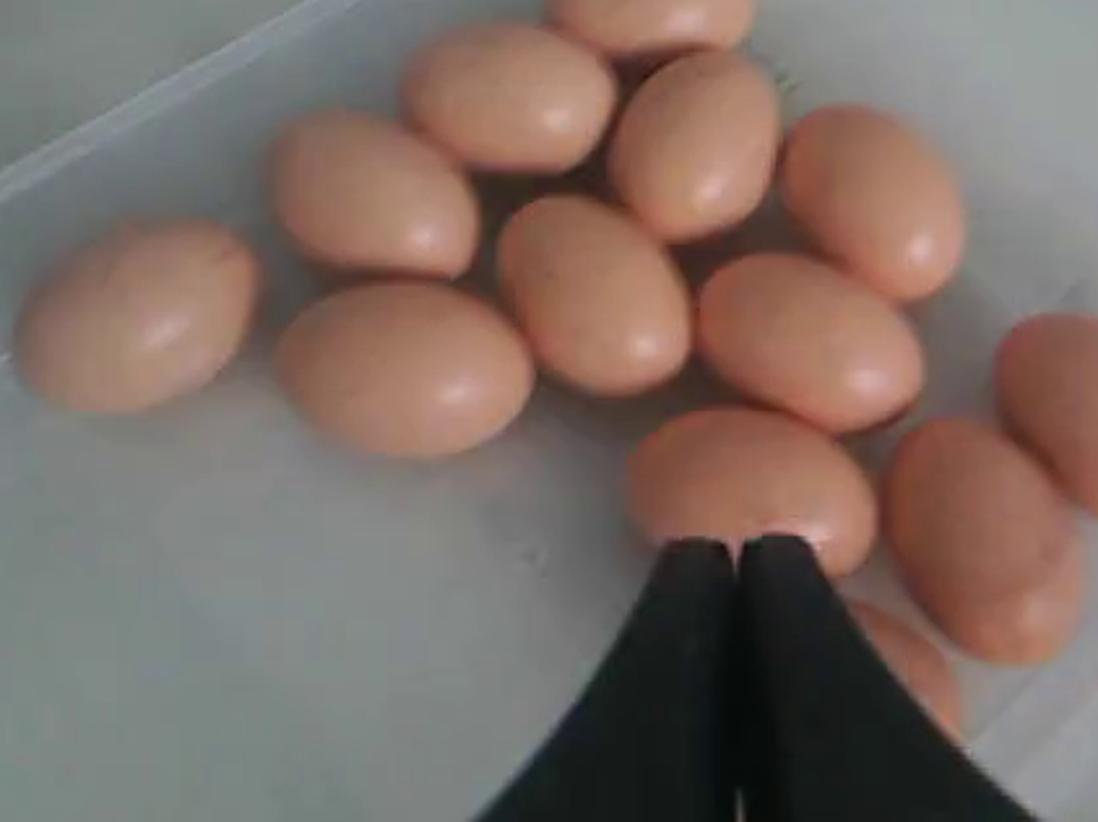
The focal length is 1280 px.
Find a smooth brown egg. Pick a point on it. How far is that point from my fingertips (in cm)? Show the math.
Where the fingertips would meet: at (732, 635), depth ≈ 12.0 cm
Smooth brown egg: at (729, 472), depth ≈ 28.6 cm
Forward = object depth - fingertip depth = 28.6 - 12.0 = 16.6 cm
Right of the fingertips ≈ 0.2 cm
Down from the fingertips ≈ 1.0 cm
Distance = √(forward² + right² + down²) = √(16.6² + 0.2² + 1.0²) = 16.6 cm
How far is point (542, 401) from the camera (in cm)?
33.9
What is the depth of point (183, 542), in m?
0.314
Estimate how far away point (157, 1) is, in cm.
37.6
